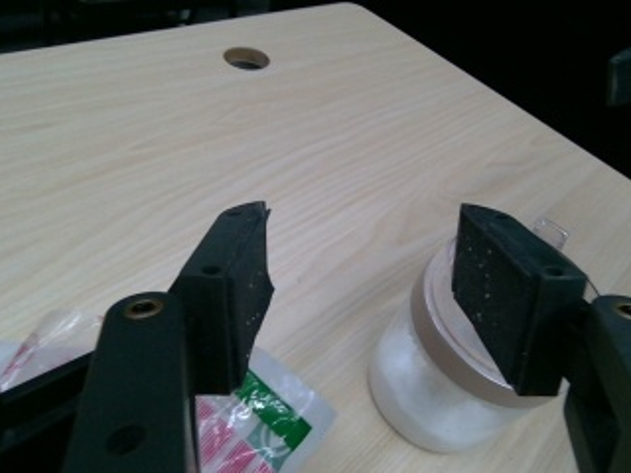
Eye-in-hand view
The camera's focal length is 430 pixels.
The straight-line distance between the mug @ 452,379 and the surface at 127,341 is 15.1 cm.
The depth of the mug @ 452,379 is 17.9 cm.
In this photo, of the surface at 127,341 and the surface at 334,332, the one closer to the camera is the surface at 127,341.
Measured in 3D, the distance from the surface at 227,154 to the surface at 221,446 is 24.4 cm.
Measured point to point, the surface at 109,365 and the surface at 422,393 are 17.8 cm apart.
